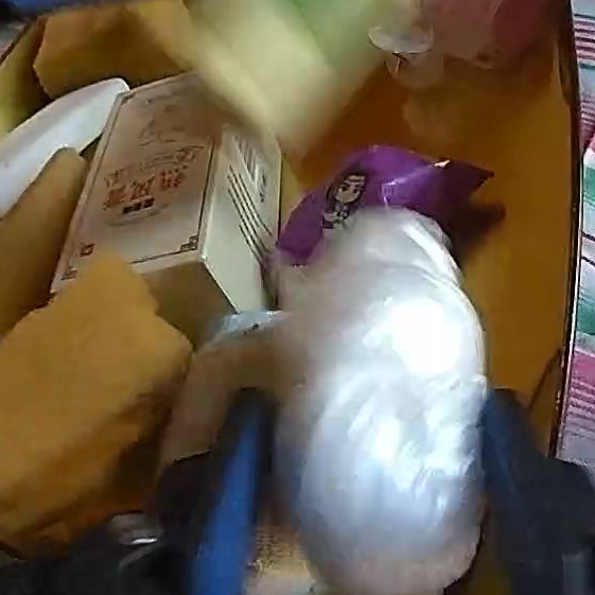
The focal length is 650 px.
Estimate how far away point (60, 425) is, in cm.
12.0
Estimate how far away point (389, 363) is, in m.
0.100
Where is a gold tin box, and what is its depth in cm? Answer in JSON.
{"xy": [502, 120], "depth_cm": 23.6}
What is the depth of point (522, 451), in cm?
9.6
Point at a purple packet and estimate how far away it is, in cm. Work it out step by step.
Position in the image: (389, 177)
Edges: (287, 216), (484, 170)
Apparent span = √((484 - 287)² + (216 - 170)²) = 202 px
True span ≈ 6.4 cm
Depth = focal length × true span / apparent span = 650 × 6.4 / 202 = 20.6 cm
